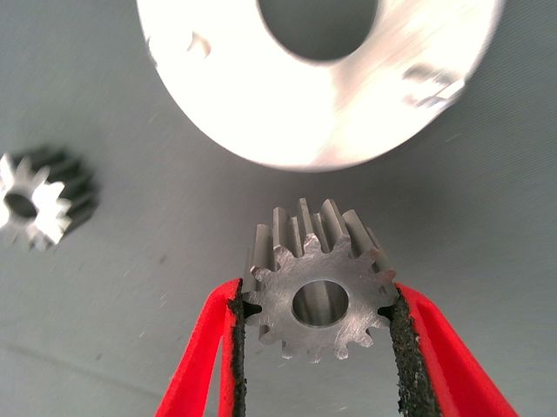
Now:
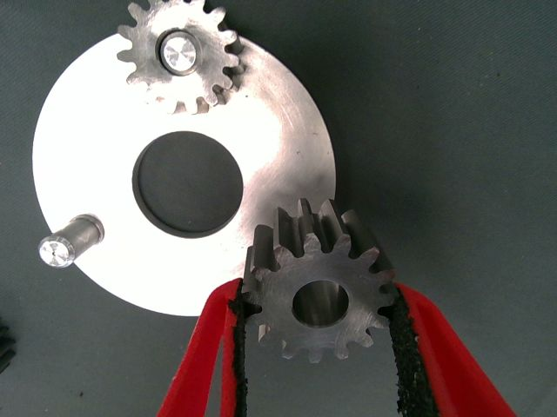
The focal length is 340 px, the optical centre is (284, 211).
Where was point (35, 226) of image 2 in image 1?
[130, 45]
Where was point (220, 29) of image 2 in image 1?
out of view
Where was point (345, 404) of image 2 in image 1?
[447, 300]
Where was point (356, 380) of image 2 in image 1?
[464, 273]
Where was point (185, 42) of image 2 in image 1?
out of view
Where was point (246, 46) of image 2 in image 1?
out of view
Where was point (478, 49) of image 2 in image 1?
out of view
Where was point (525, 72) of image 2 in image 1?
out of view
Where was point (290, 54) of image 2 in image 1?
out of view
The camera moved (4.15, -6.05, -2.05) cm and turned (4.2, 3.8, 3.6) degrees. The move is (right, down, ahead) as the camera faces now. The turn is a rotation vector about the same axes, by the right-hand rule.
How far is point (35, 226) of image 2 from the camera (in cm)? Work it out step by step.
Same point in image 1: (130, 45)
Lens distortion: small
With the camera's turn undone = (130, 45) rotated by (-4.2, -3.8, -3.6) degrees = (98, 80)
Disparity in y = 80 - 226 = -146 px
Pixels from centre = 80 - 211 = -131 px
Depth = (focal length * move down - pixels from centre * move ahead) / disparity = (340 * (-6.05) - (-131) * (-2.05)) / (-146) = (-2057 - 268.55) / (-146) = -2325.55 / (-146) = 15.9 cm
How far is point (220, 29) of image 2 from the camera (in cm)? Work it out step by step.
Same point in image 1: out of view, so can't triangulate
Depth by eye ≈ 11.2 cm
